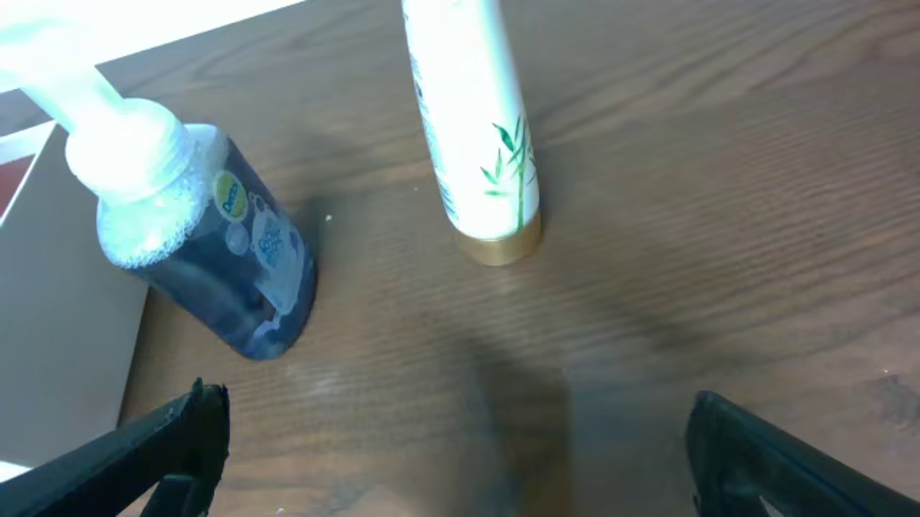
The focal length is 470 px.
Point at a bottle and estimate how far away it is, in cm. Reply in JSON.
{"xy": [467, 92], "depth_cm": 17.3}
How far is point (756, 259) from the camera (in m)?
0.22
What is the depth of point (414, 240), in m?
0.28
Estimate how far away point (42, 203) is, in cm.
23.1
